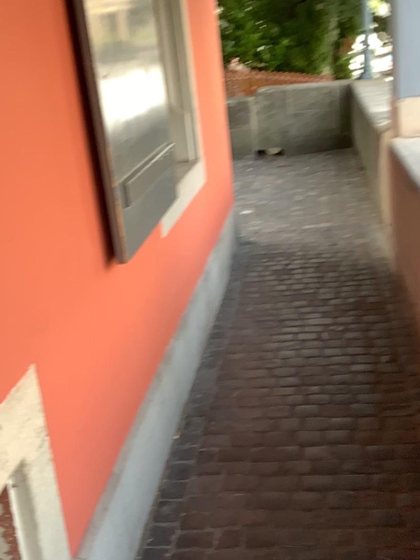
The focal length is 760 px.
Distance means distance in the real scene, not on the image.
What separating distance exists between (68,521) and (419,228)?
6.60 ft

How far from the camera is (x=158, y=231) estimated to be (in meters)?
2.76

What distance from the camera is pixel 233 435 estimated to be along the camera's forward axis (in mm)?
2793

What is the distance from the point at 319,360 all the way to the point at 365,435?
653mm

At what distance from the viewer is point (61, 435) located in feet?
5.70

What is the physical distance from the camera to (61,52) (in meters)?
1.90

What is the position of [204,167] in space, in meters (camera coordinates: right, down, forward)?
(-0.03, -0.60, 4.08)

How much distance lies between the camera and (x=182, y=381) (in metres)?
3.11

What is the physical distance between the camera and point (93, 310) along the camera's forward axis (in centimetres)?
204

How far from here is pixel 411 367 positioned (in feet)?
10.4

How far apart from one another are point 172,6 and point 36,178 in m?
1.94

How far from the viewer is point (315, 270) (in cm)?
446

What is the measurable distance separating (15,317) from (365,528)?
126 centimetres

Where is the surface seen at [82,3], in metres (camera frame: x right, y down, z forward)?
(-0.32, -0.71, 1.94)

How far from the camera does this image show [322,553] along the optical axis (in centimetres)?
213

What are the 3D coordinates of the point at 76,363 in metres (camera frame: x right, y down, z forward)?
(-0.33, 0.20, 1.87)
